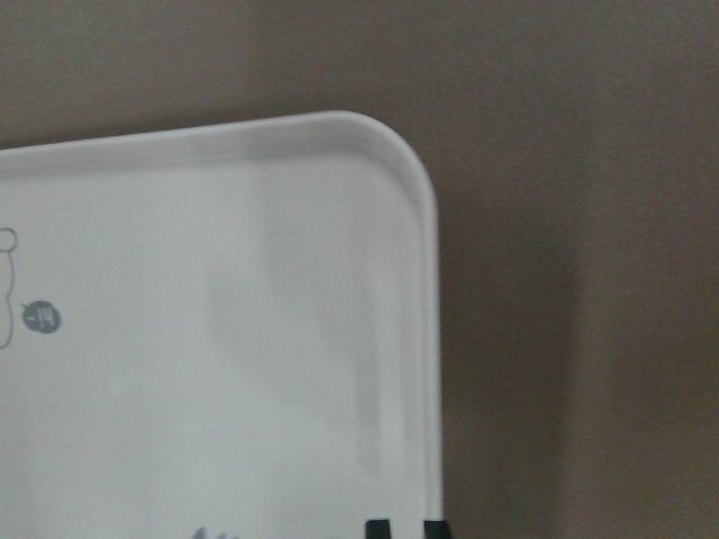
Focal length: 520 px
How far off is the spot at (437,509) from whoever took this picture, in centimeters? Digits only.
20.2
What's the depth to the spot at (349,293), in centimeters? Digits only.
19.6
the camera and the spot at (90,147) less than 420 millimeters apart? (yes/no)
Yes
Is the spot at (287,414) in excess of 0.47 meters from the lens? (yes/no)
No
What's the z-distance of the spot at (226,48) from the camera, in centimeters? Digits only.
22.2
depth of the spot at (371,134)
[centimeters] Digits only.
19.5
